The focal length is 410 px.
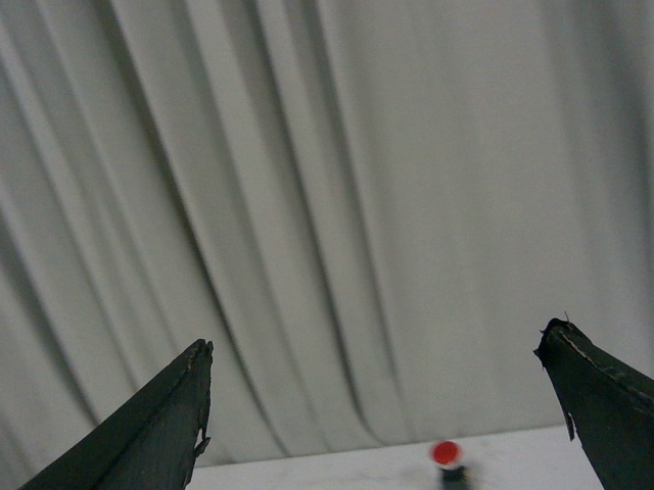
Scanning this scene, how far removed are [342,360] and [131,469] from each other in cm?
56.5

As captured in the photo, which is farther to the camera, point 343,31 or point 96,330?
point 96,330

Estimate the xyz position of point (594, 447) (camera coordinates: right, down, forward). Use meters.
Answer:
(0.056, 0.041, 0.084)

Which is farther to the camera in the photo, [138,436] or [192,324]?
[192,324]

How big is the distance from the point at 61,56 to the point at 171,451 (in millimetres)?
681

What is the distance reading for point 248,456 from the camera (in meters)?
0.731

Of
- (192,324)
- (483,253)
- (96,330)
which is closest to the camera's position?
(483,253)

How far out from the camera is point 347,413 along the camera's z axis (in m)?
0.638

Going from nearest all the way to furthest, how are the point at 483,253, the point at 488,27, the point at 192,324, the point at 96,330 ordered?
the point at 488,27 → the point at 483,253 → the point at 192,324 → the point at 96,330

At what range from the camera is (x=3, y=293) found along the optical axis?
73.4 centimetres

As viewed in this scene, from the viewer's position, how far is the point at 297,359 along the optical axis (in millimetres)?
621

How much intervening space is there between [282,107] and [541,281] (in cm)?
39.3

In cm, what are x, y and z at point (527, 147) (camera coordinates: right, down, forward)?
(23.2, -11.9, 47.0)

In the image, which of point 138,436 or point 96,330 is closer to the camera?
point 138,436

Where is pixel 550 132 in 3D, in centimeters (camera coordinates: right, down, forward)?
(25.4, -13.5, 46.1)

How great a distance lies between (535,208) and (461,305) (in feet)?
0.507

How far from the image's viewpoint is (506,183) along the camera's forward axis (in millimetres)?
485

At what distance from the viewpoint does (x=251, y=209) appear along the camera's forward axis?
0.563m

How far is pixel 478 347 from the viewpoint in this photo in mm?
559

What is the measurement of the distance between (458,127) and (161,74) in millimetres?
390

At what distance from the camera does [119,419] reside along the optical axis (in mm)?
71

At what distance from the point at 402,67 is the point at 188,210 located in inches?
13.90

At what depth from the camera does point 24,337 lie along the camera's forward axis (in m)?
0.754
